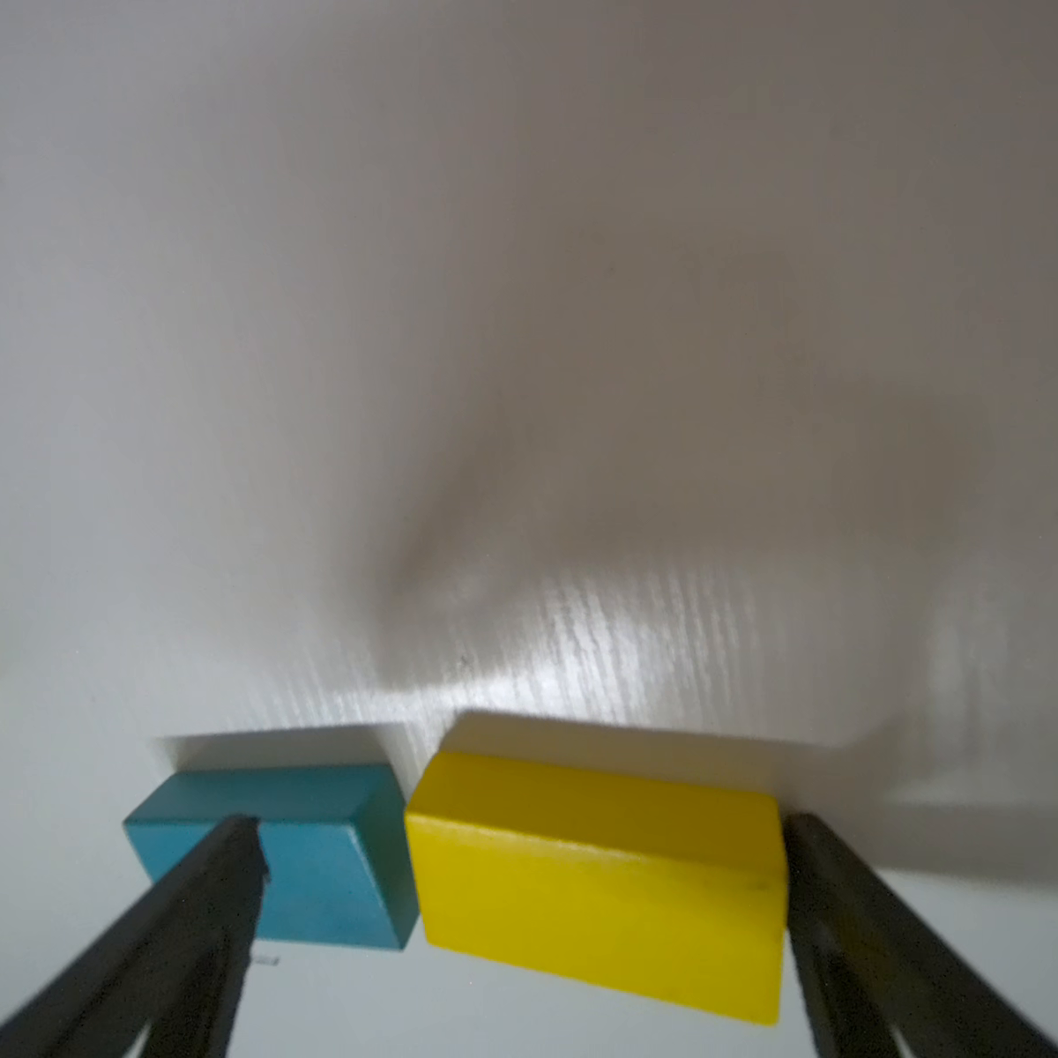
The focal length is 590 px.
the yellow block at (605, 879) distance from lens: 90 mm
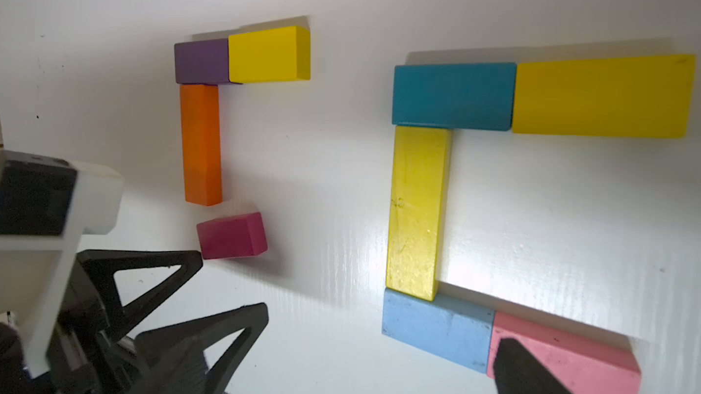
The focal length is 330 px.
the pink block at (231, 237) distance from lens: 250 mm
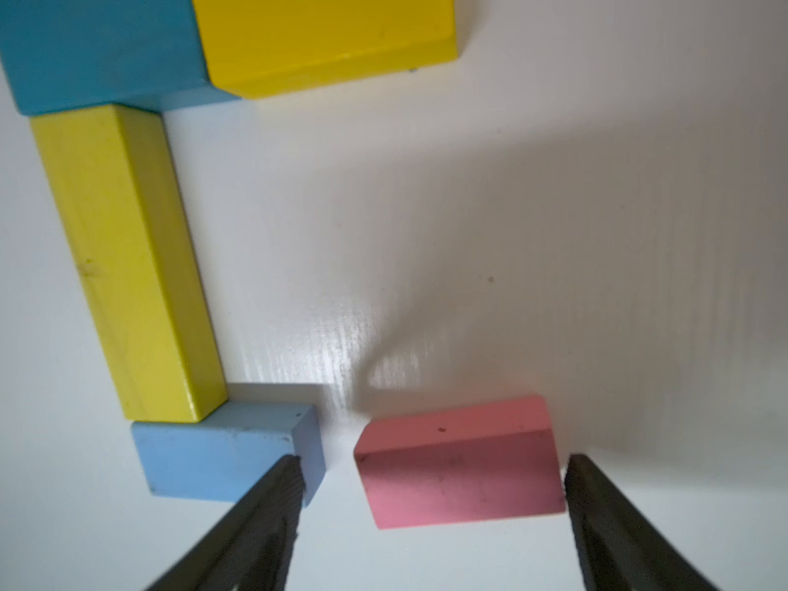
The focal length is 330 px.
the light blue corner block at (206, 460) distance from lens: 111 mm
